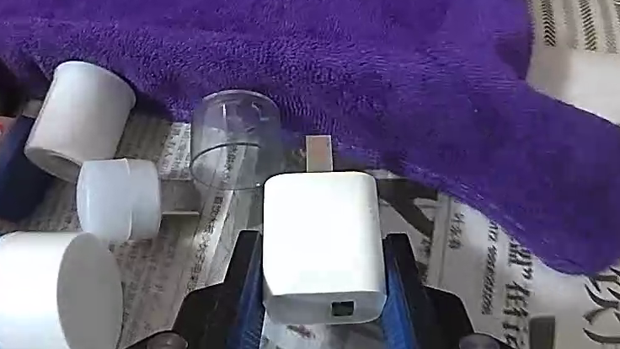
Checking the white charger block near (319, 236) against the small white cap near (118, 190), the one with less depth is the white charger block.
